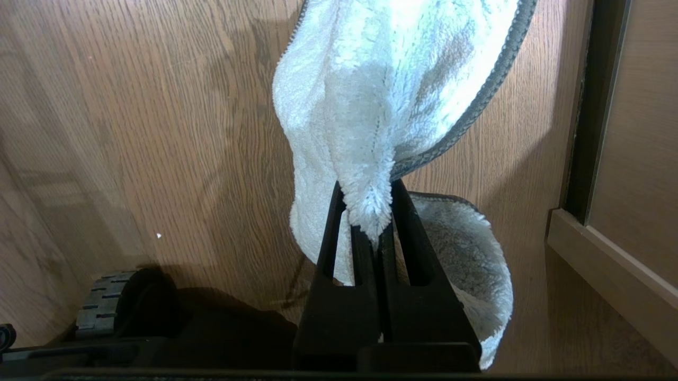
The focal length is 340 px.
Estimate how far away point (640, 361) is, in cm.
63.6
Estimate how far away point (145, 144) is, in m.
0.457
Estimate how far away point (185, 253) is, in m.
0.529
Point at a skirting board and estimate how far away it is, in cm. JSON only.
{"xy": [639, 294], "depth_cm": 39.5}
